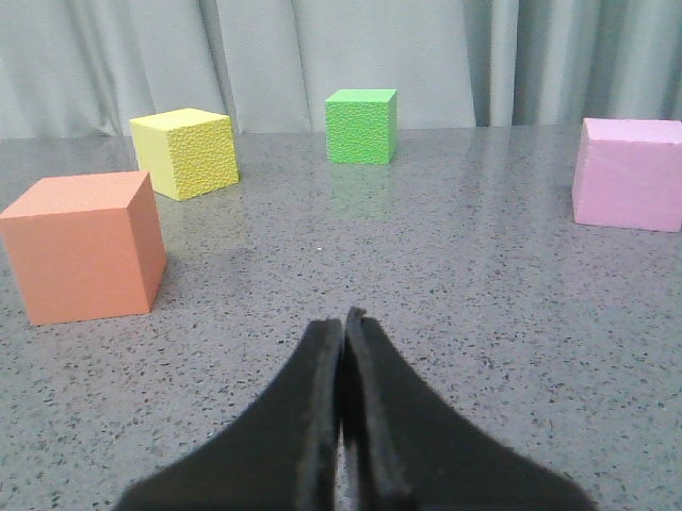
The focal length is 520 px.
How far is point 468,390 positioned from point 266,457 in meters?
0.17

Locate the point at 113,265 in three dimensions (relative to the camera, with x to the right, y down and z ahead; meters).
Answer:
(-0.116, 0.017, 0.267)

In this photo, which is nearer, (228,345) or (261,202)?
(228,345)

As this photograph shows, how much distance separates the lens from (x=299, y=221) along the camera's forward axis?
386mm

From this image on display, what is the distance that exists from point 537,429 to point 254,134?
50.8 cm

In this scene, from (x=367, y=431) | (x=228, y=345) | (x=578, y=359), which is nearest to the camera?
(x=367, y=431)

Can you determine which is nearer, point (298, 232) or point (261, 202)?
point (298, 232)

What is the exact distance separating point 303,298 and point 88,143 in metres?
0.46

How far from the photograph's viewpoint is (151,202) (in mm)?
307

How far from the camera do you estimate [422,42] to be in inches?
23.05

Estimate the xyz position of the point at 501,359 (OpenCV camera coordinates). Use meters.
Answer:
(0.071, 0.057, 0.235)

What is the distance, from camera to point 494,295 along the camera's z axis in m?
0.28

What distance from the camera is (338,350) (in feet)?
0.35

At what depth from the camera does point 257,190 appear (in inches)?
17.82

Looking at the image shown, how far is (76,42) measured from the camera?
0.61 metres

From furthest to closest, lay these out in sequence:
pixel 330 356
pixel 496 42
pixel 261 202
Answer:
1. pixel 496 42
2. pixel 261 202
3. pixel 330 356

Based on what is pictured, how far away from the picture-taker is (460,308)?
0.27 m

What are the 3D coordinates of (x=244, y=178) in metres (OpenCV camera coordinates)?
(-0.090, -0.050, 0.484)

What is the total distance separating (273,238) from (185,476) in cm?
30.4

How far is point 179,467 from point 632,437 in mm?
187

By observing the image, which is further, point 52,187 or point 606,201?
point 606,201

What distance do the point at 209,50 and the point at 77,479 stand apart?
0.52 meters

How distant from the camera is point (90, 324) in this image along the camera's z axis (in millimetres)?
276
